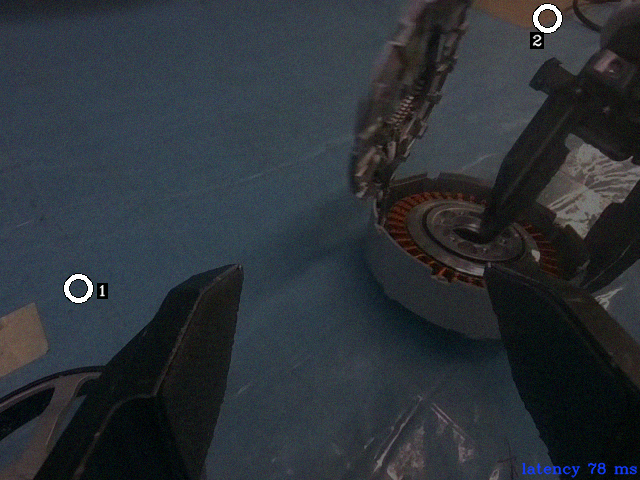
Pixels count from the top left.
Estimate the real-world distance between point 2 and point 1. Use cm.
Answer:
Approximately 60.4 centimeters.
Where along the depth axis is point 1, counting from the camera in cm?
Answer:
About 17.2 centimeters.
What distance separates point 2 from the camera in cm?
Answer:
Point 2 sits about 50.4 centimeters away.
